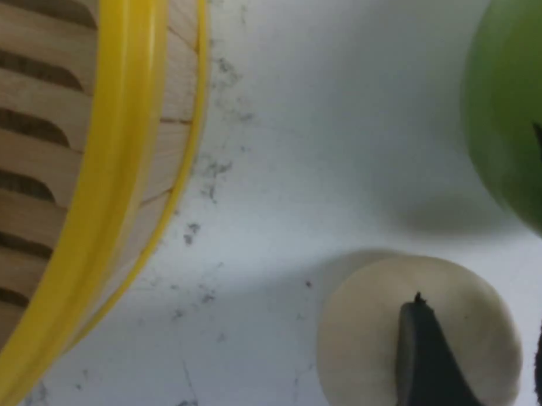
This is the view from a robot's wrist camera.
Prompt: Measure the straight-line distance from the spot at (318, 374) to the spot at (242, 20). I need it in centimetres. Tell me briefly.
Response: My estimate is 10.5 centimeters.

Prompt: Could you estimate how far the spot at (456, 271) is from the camera, in centimetres? Tell me briefly.
Response: I'd estimate 14.2 centimeters.

Prompt: The spot at (152, 297) is how far from the camera, in centimetres? Tell me briefly.
Response: 15.8 centimeters.

Prompt: What's the distance to the spot at (192, 393) from the camera position, in centimetres? Tell me briefly.
Response: 16.1 centimeters, roughly.

